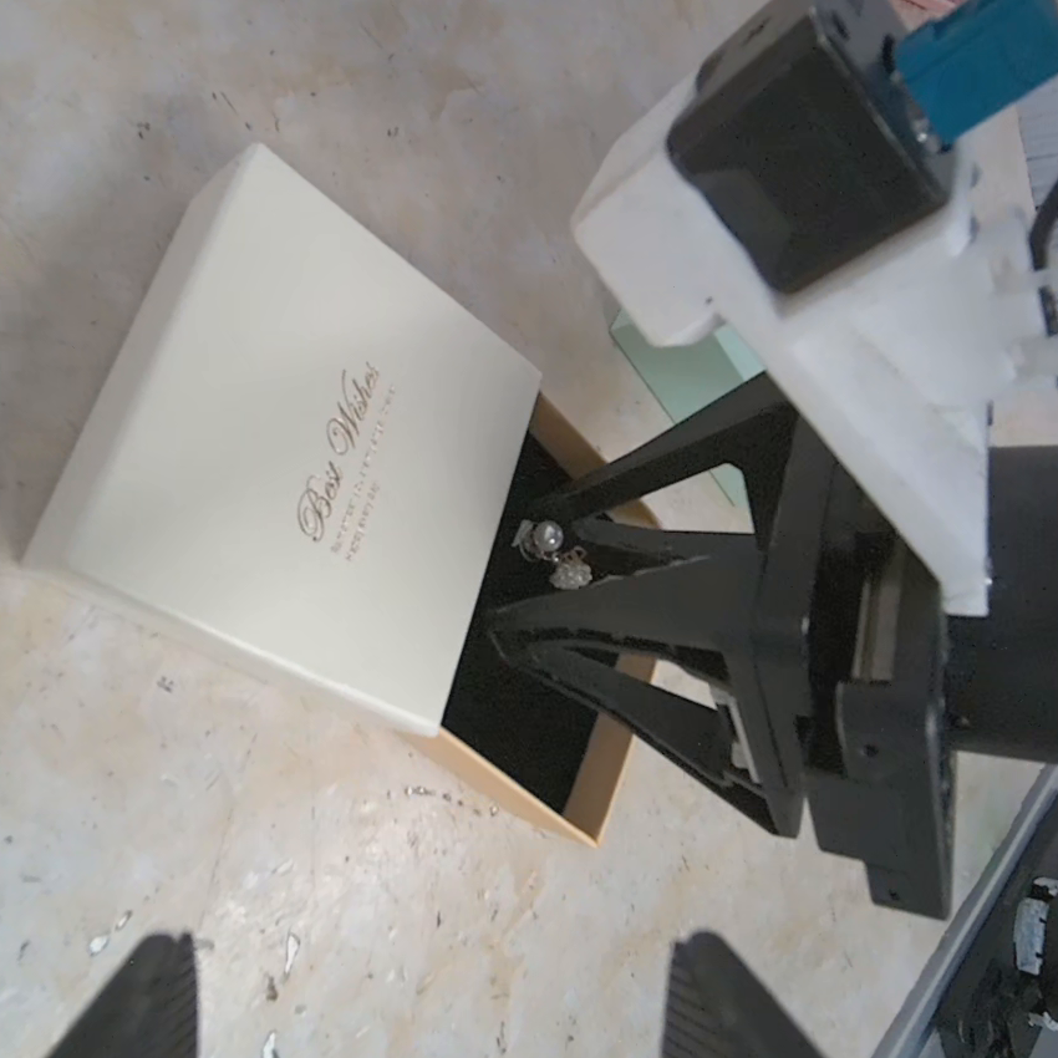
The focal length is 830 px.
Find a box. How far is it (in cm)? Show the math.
Pixel: (300, 448)
Opposite edges: (308, 689), (490, 331)
Apparent size = sqrt((490 - 308)^2 + (689 - 331)^2) = 402 px
Real size ≈ 9.1 cm
Depth = focal length * real size / apparent size = 830 * 9.1 / 402 = 18.8 cm
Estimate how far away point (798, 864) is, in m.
0.338
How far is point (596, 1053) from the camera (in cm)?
26.3
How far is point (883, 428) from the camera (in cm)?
12.4
